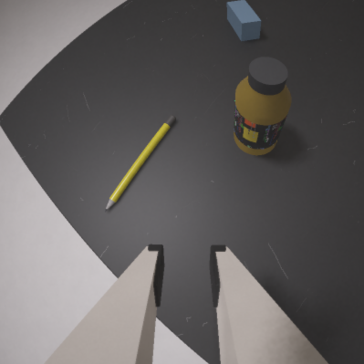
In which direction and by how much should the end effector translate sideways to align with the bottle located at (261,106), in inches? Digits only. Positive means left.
-2.3
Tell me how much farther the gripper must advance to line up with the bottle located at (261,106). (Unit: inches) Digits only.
3.5
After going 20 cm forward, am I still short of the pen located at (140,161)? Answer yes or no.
no
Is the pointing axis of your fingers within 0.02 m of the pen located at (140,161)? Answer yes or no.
no
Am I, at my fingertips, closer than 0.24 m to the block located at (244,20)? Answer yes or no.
no
